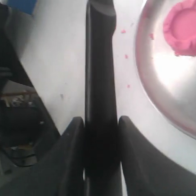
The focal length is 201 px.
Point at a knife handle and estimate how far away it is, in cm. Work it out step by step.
Pixel: (99, 81)
Edge pixels: (85, 98), (115, 97)
Size in pixels = √((115 - 85)² + (98 - 97)²) = 30 px
Physical size ≈ 1.8 cm
Distance = focal length × physical size / size in pixels = 201 × 1.8 / 30 = 12.1 cm
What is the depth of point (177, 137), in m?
0.283
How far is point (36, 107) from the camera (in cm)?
55.0
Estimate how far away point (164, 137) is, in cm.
29.7
